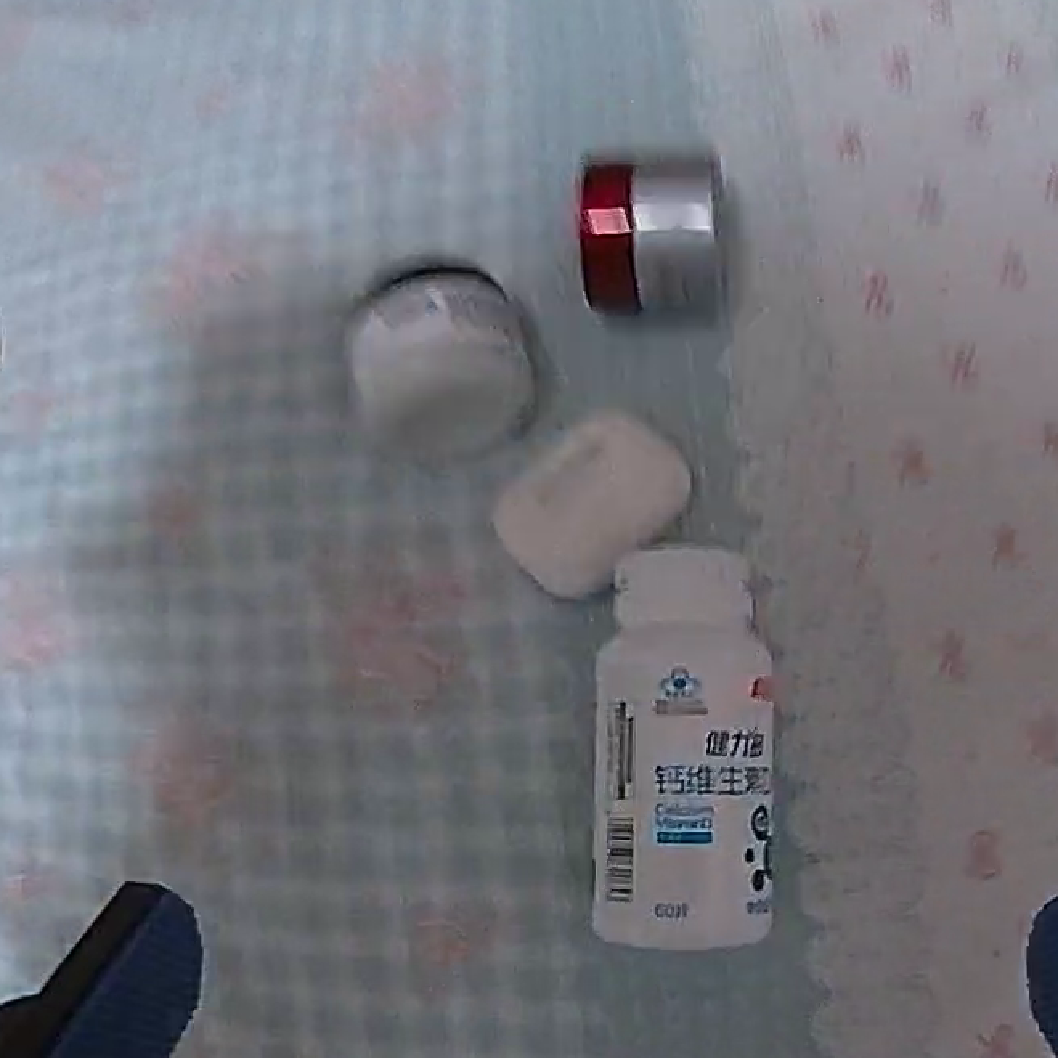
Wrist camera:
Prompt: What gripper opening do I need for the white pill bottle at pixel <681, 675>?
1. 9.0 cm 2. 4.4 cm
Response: 2. 4.4 cm

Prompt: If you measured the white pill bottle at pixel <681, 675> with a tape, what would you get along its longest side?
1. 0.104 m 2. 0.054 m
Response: 1. 0.104 m

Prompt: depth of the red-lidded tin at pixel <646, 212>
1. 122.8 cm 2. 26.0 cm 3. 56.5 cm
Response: 2. 26.0 cm

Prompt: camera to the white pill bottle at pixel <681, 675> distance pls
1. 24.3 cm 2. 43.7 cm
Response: 1. 24.3 cm

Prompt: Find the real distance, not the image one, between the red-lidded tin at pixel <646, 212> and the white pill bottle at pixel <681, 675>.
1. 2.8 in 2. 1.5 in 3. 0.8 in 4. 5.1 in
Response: 4. 5.1 in

